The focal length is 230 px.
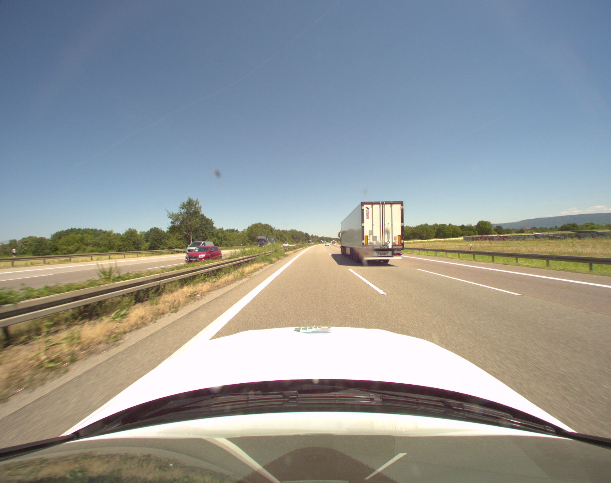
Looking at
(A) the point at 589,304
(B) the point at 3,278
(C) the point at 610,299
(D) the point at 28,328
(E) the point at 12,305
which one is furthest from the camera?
(B) the point at 3,278

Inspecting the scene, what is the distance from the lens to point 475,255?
22.9 meters

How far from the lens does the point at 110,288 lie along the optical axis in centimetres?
475

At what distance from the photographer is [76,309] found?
451cm

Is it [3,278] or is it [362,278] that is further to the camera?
[3,278]

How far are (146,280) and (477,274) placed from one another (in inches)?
499

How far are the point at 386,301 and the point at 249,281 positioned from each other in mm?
5498

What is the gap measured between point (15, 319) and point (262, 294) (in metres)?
4.55

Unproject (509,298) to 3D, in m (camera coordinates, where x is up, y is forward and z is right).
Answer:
(-1.51, 6.00, 5.23)

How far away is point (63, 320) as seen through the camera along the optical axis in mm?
4187

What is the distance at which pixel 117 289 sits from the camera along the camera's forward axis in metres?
4.93

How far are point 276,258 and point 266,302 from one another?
50.7 ft

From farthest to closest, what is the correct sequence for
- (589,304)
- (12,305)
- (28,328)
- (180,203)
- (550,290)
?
(180,203) > (550,290) > (589,304) > (28,328) > (12,305)

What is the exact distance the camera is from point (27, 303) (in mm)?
3350

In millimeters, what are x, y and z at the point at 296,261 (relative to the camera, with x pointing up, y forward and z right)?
(-1716, 18667, -1091)

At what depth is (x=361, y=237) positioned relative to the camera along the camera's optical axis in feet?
47.7

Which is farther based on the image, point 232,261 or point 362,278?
point 232,261

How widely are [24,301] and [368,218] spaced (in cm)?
1279

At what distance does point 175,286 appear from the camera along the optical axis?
6.97 metres

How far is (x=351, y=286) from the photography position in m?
7.70

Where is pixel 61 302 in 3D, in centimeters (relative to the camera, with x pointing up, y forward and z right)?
(-105, 387, -421)

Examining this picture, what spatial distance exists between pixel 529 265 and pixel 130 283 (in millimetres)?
19454

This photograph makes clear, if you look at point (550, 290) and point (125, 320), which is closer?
point (125, 320)
